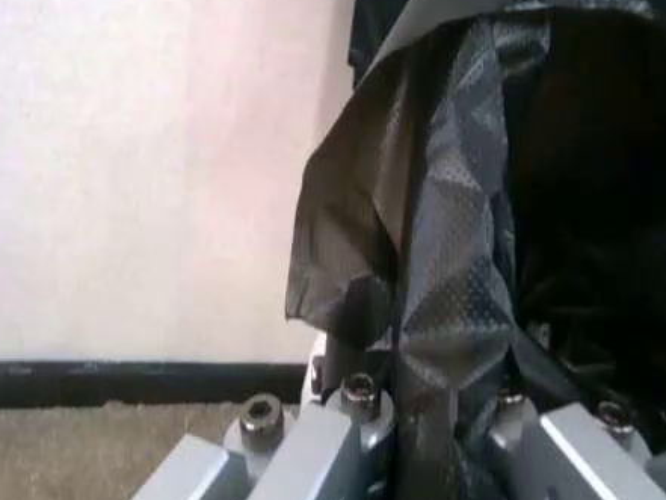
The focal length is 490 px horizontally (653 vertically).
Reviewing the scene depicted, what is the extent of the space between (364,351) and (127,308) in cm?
44.2

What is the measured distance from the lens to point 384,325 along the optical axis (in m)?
0.108

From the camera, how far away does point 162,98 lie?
0.393 meters

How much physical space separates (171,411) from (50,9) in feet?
1.133

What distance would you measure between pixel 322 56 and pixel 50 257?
0.915ft

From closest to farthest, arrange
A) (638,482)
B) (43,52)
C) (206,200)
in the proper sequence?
(638,482) < (43,52) < (206,200)

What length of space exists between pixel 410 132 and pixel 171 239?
15.62 inches

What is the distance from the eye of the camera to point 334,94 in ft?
1.364

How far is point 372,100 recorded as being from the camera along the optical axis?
0.355 feet

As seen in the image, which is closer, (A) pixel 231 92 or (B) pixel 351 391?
(B) pixel 351 391

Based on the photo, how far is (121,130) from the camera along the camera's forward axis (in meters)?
0.400

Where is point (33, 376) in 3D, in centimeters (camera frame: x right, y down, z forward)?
(-30.8, 9.9, 51.5)

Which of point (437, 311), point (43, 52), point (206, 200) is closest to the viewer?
point (437, 311)

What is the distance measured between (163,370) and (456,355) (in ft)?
1.673

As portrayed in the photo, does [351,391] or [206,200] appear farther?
[206,200]

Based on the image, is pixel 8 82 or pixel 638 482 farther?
pixel 8 82

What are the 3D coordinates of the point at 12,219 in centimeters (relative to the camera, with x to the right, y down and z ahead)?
(-26.9, -1.9, 42.4)

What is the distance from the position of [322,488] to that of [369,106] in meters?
0.062

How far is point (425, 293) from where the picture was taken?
0.095 m

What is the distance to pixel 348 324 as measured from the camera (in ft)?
0.358

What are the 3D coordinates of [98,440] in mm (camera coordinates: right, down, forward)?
(-251, 154, 531)

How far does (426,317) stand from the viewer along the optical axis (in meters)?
0.094

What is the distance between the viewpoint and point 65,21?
13.87 inches
